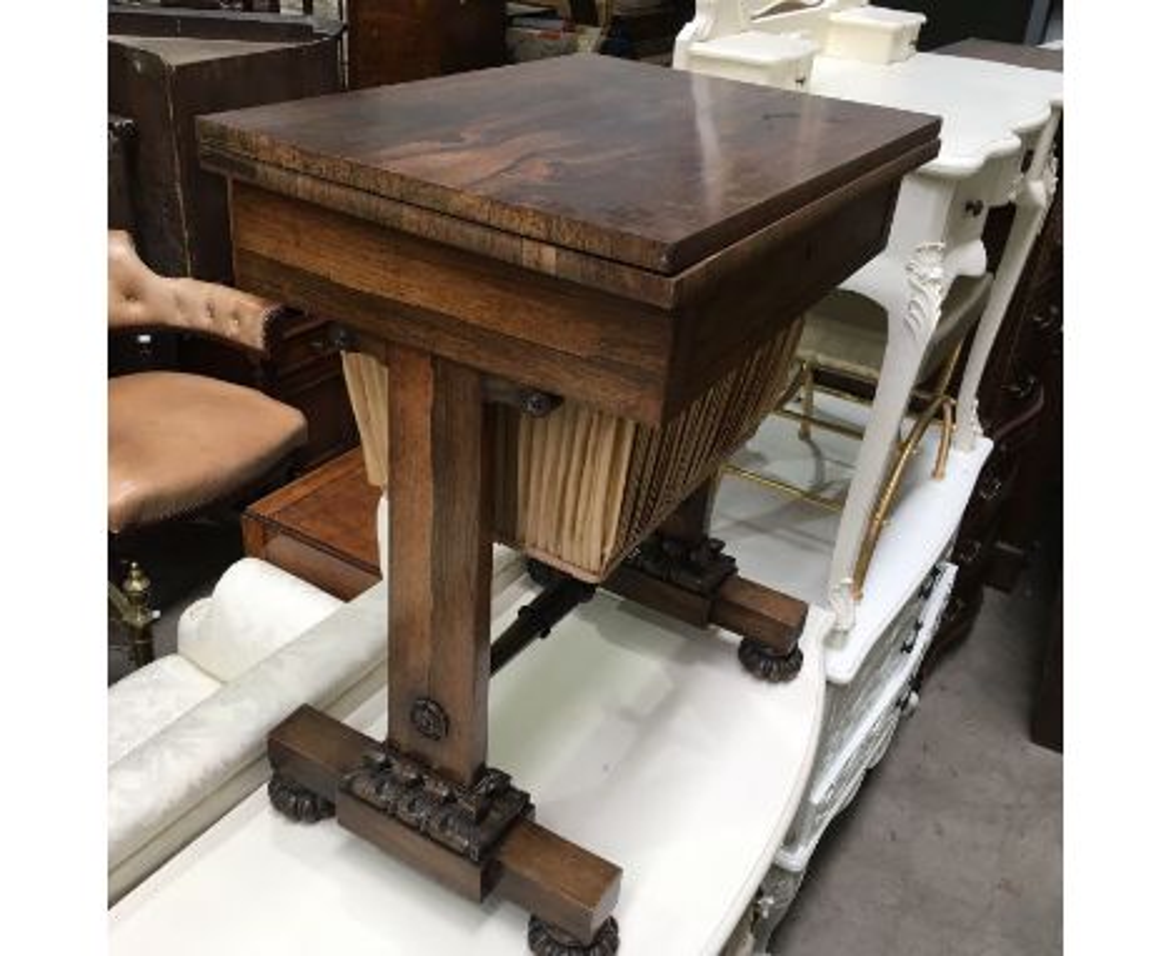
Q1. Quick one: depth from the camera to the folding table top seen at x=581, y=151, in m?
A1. 1.357

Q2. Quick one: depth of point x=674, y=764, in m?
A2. 1.732

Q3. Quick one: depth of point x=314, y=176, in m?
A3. 1.306

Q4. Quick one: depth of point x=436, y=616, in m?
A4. 1.488

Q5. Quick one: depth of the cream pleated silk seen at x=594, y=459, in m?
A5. 1.440

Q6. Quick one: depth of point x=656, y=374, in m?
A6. 1.247

